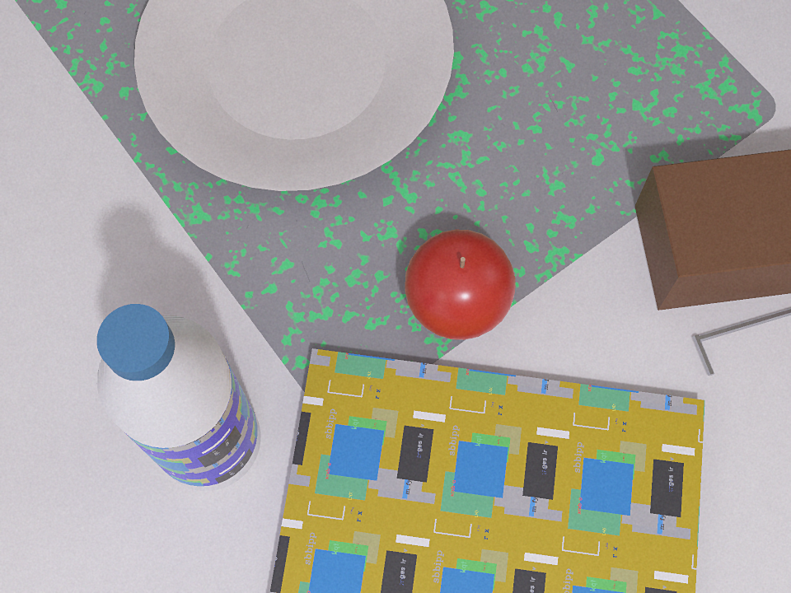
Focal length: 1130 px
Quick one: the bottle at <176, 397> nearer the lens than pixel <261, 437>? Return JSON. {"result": true}
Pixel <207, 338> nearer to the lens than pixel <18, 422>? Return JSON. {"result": true}
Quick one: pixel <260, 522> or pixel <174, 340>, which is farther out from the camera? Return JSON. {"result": "pixel <260, 522>"}
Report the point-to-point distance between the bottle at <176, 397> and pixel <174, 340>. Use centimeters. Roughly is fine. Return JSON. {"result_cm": 3}
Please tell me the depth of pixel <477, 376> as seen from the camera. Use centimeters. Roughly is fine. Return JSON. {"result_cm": 64}
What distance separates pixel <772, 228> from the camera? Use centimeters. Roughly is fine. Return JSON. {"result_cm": 63}
